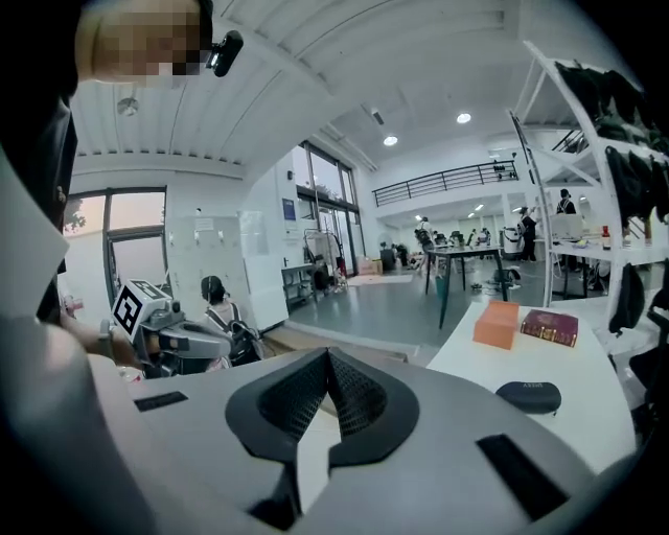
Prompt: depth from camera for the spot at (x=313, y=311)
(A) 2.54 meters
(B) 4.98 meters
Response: (A)

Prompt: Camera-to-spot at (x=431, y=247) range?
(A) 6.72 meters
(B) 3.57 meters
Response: (B)

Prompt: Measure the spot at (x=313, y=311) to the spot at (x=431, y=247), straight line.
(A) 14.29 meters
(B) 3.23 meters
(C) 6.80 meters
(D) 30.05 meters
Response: (B)

